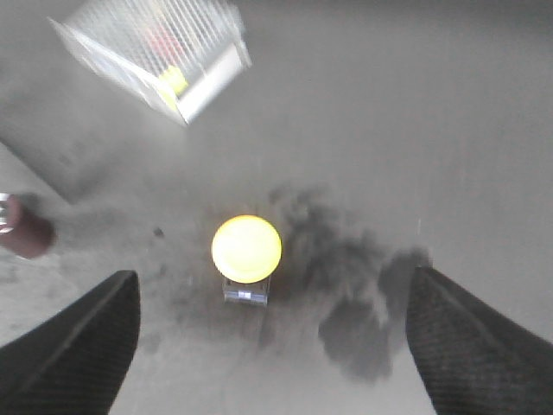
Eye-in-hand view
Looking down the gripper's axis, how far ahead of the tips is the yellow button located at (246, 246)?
114 mm

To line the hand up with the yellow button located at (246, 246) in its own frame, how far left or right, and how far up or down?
13 mm to the left, 44 mm down

